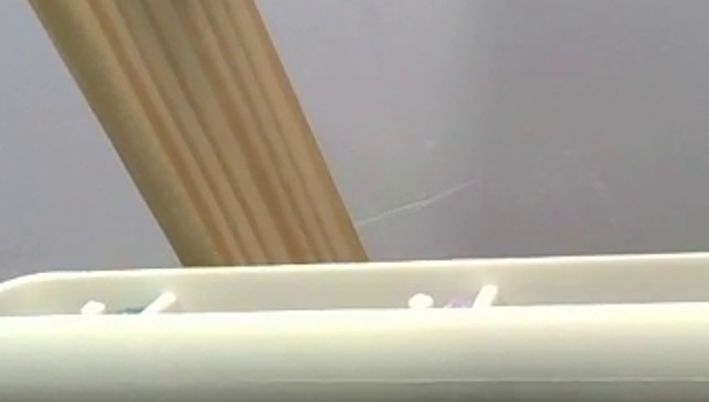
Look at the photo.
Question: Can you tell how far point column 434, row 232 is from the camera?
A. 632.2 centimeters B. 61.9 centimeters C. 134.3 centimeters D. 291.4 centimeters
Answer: B

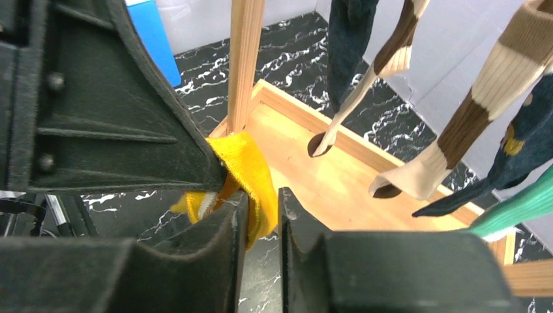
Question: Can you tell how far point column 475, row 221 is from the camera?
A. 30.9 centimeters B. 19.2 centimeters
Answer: A

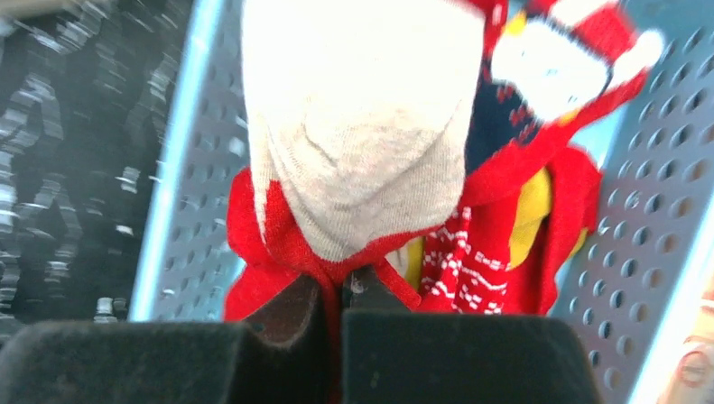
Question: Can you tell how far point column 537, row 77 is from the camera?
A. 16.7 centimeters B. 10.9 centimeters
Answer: A

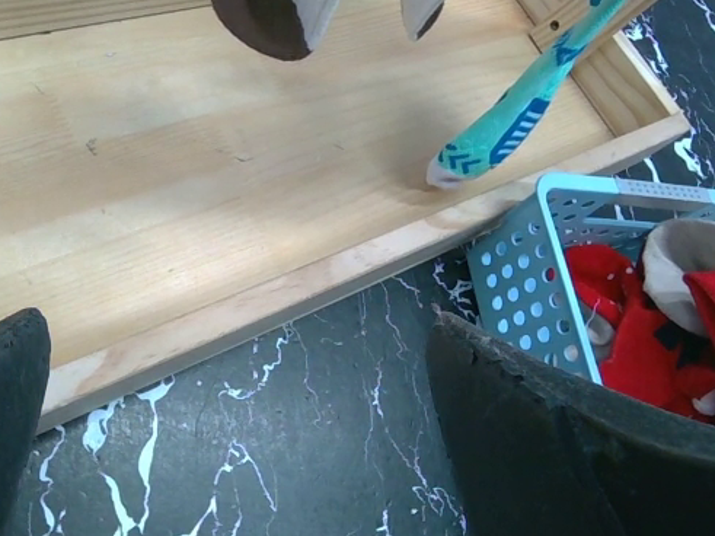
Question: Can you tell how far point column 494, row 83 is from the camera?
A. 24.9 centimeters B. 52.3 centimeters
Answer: B

